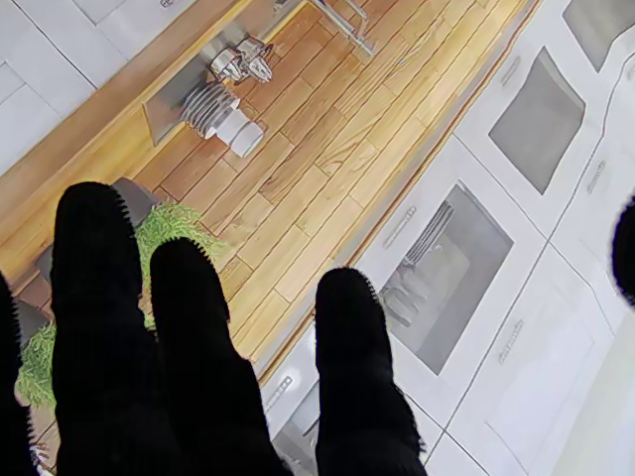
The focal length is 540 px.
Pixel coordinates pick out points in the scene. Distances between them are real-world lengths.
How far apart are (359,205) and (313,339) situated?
0.174 m

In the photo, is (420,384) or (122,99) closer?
(122,99)

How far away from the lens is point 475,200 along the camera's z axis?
2.538 ft

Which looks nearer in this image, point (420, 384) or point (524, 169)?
point (420, 384)

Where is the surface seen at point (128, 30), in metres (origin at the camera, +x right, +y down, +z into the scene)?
(-0.205, -0.227, 0.565)

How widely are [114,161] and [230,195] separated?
0.429 ft

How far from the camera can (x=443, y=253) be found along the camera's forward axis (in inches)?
28.77

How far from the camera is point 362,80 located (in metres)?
0.712

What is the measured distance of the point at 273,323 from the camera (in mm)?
595

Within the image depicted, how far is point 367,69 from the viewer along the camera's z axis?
71.9 cm

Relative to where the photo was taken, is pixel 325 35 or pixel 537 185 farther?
pixel 537 185

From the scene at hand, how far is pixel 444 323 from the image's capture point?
714 millimetres

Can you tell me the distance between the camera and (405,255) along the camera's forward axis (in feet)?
2.293

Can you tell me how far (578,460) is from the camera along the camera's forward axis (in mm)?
799

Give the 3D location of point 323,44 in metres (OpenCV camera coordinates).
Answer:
(0.006, -0.245, 0.694)

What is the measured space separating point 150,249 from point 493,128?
524 millimetres

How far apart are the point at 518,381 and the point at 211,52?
1.884ft

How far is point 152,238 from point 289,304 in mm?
170

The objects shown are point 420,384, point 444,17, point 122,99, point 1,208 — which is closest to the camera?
point 1,208

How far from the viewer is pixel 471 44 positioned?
818mm

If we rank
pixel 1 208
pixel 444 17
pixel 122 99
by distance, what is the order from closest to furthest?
pixel 1 208
pixel 122 99
pixel 444 17

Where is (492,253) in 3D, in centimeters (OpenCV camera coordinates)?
(22.9, 2.0, 77.3)

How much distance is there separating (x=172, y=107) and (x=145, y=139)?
49 mm
